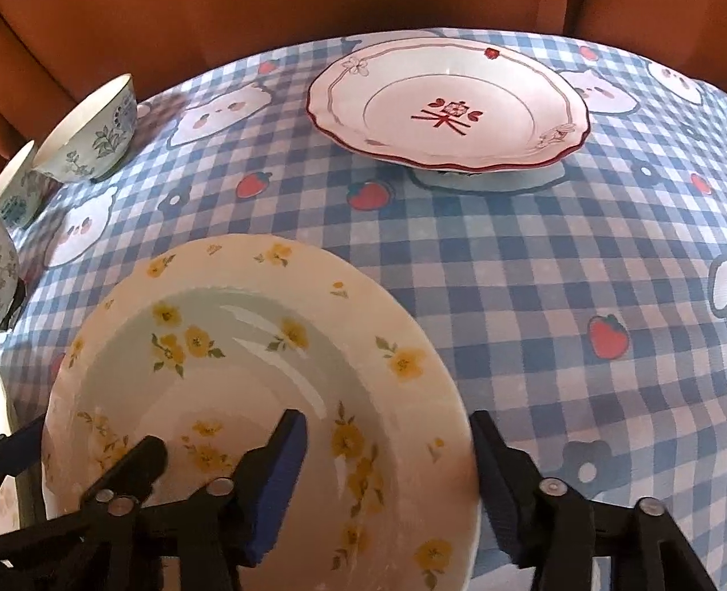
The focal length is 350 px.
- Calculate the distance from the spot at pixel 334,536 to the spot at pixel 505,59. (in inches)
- 12.5 inches
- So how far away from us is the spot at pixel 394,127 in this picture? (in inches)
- 8.4 inches
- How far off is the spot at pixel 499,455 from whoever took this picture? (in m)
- 0.084 meters
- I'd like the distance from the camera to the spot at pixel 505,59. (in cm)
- 21.3 centimeters
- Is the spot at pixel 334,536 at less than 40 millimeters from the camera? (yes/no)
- no
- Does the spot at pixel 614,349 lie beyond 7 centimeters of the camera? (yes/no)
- yes
